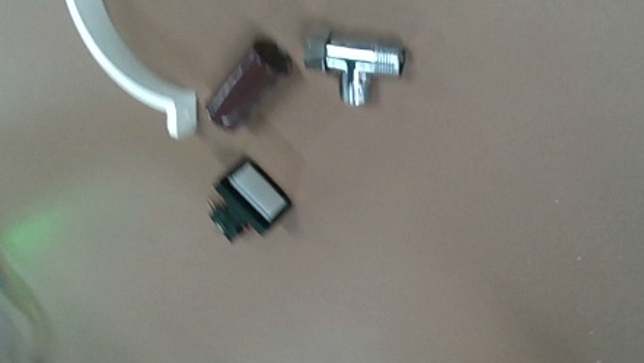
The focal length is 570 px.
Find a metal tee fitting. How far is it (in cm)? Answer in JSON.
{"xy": [357, 61], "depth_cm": 32.7}
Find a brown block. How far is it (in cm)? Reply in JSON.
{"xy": [248, 82], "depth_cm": 35.1}
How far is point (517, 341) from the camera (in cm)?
40.1
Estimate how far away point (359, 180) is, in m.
0.385
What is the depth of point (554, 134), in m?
0.326
